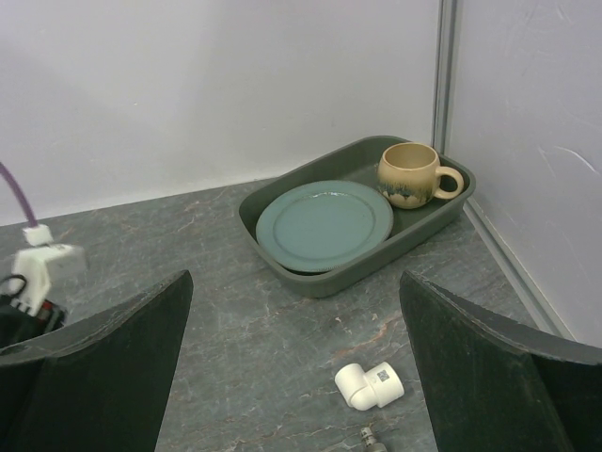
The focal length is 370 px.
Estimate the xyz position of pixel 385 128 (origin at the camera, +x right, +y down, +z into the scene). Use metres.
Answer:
(0.177, -0.204, 0.759)

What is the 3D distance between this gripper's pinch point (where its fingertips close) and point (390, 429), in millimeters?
306

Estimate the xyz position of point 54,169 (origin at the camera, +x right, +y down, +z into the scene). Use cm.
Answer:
(-52.2, -12.1, 77.4)

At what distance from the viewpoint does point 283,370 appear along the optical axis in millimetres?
443

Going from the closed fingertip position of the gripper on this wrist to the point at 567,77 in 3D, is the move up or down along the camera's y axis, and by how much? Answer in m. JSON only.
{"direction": "up", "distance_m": 0.181}

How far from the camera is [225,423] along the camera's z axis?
0.407 m

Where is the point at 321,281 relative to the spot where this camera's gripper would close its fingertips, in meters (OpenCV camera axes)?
(0.029, 0.047, 0.314)

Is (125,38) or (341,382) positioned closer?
(341,382)

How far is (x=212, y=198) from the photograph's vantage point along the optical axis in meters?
0.761

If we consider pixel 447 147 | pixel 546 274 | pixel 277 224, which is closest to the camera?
pixel 546 274

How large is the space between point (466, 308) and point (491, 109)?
55.9 centimetres

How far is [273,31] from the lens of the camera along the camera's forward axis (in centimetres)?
63.5

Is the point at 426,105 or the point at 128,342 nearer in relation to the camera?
the point at 128,342

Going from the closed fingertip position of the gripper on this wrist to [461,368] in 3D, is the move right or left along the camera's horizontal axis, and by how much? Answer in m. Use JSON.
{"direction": "right", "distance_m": 0.043}

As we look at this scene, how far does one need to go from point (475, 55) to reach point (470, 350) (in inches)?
24.72

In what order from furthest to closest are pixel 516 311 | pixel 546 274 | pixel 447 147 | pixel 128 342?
pixel 447 147 > pixel 546 274 > pixel 516 311 > pixel 128 342

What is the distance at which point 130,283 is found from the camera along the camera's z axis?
606 millimetres

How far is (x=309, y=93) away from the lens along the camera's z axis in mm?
706

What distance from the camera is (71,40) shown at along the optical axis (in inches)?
24.59

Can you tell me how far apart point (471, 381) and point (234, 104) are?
702 mm

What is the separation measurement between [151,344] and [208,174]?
0.727 metres

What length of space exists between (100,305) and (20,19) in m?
0.490

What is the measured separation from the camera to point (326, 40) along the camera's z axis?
648 millimetres

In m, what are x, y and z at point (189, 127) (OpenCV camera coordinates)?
(-0.220, -0.199, 0.734)

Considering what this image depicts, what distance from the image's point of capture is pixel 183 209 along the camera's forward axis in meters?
0.748

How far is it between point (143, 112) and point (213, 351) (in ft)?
1.598

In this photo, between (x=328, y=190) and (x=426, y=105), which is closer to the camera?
(x=328, y=190)
